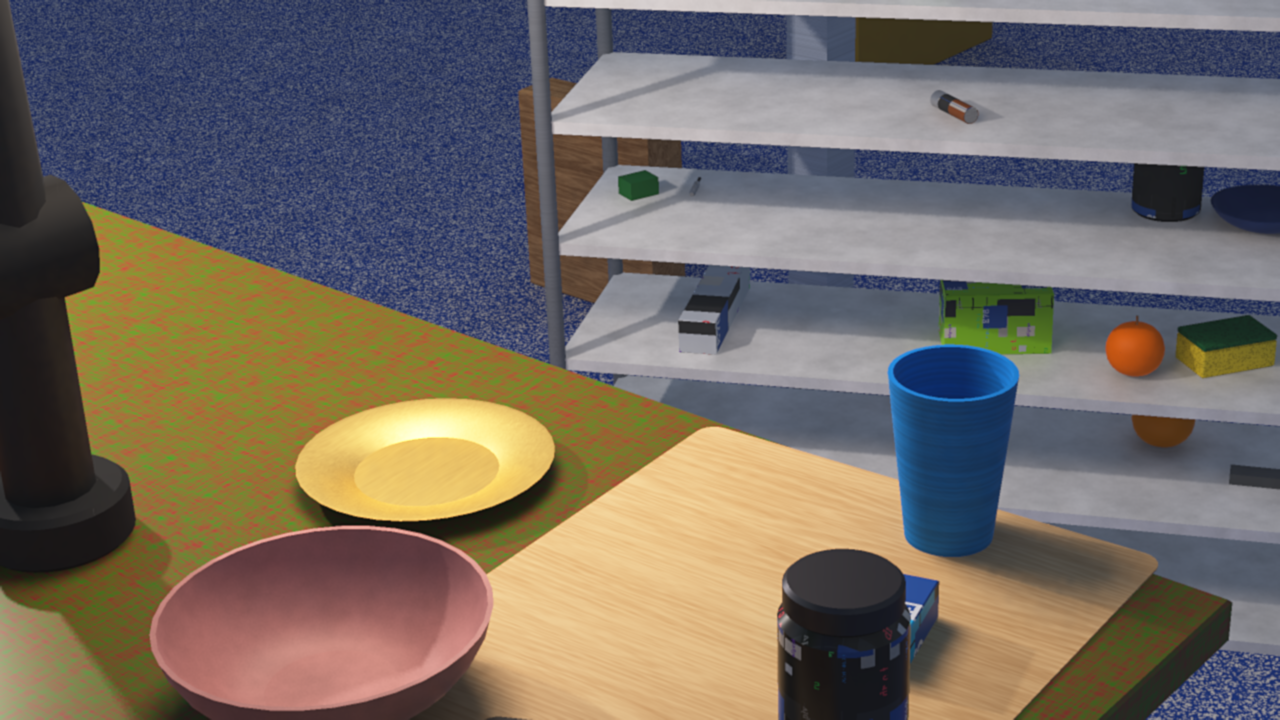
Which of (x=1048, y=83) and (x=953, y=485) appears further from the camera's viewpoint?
(x=1048, y=83)

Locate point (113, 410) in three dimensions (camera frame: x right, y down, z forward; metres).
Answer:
(-0.358, 0.034, 1.423)

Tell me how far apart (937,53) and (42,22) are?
201.6cm

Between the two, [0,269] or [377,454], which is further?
[377,454]

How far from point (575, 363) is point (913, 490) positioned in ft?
3.81

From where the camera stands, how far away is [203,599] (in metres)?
1.12

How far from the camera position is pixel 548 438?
1.33m

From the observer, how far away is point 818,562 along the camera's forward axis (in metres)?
0.96

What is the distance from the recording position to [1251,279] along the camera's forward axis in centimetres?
211.5

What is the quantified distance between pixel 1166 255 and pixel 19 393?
1338mm

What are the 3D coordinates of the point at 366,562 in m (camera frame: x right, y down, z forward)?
(-0.151, 0.112, 1.160)

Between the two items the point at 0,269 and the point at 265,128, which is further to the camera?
the point at 265,128

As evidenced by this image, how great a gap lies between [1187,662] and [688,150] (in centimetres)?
272.1

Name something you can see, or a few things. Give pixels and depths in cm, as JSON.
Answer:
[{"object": "plate", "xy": [425, 459], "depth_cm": 133.3}, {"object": "bowl", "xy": [324, 626], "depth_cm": 114.8}]

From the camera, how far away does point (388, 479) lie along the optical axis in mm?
1311

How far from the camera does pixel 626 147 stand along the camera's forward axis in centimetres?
301.8

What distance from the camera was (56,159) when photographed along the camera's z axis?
387.4 cm

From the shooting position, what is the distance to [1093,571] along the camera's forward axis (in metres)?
1.19
